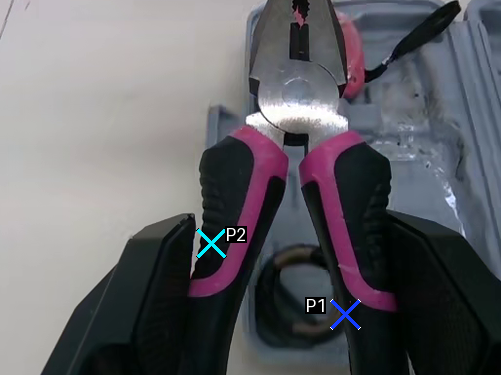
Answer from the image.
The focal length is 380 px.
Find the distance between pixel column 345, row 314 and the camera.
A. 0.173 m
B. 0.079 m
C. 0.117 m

B

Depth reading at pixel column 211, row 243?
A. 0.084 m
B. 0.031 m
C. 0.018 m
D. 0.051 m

A

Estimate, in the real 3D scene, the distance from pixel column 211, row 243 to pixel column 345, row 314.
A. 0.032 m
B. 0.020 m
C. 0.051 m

A

